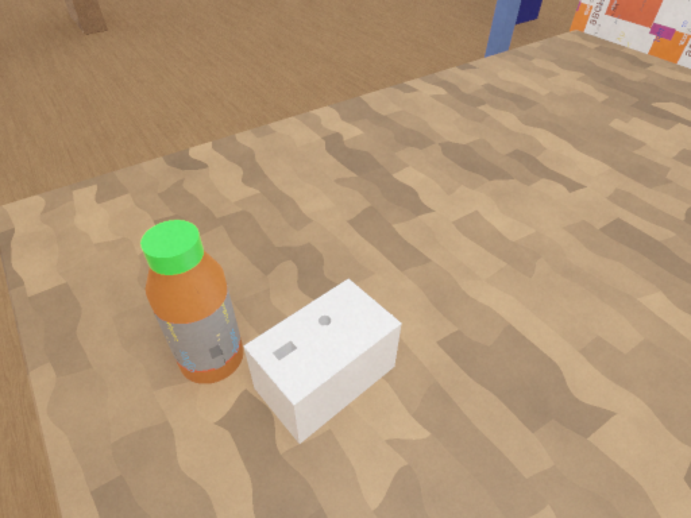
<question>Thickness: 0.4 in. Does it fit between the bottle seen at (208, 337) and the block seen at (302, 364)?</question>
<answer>yes</answer>
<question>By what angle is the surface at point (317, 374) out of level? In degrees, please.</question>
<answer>1</answer>
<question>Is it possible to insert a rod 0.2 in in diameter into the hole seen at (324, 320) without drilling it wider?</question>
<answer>yes</answer>
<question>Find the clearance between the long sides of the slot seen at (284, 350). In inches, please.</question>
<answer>0.3</answer>
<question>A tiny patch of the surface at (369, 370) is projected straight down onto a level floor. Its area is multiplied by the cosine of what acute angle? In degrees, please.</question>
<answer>90</answer>
